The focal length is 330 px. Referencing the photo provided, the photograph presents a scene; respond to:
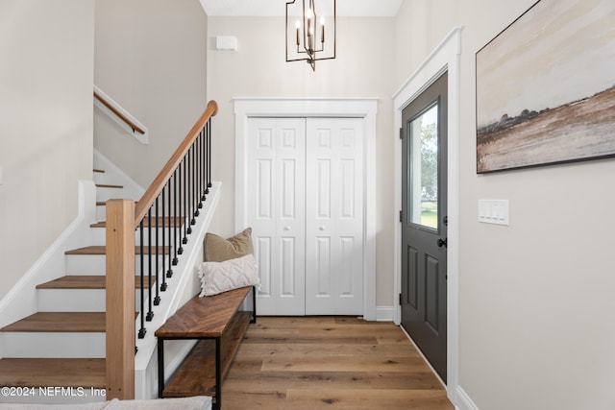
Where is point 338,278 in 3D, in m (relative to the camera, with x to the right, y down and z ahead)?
(0.33, 0.77, 3.41)

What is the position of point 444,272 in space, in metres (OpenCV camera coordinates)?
(0.93, 0.46, 2.22)

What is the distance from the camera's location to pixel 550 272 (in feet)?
4.08

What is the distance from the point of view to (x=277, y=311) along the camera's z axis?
11.2 feet

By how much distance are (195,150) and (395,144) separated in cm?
191

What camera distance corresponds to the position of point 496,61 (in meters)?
1.55

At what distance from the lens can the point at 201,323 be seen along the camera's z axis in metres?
2.02

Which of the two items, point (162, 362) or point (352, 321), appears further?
point (352, 321)

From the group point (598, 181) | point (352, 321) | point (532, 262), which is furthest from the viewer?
point (352, 321)

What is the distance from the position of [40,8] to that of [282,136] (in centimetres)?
205

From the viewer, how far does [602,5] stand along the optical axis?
0.99 metres

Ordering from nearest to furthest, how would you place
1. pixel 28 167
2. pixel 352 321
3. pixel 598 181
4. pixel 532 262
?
pixel 598 181 < pixel 532 262 < pixel 28 167 < pixel 352 321

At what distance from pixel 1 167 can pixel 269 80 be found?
226cm

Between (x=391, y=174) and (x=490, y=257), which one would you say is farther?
(x=391, y=174)

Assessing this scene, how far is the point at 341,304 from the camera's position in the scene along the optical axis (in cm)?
342

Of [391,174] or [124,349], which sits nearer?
[124,349]

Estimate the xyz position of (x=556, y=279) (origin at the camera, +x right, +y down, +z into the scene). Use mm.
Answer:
(920, 276, 1209)

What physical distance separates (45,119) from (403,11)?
3.11 m

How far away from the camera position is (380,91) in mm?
3357

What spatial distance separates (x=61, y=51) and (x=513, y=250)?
10.6ft

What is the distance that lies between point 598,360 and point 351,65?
3.05 m

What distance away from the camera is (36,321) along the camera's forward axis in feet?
6.63

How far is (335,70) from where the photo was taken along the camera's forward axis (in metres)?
3.35
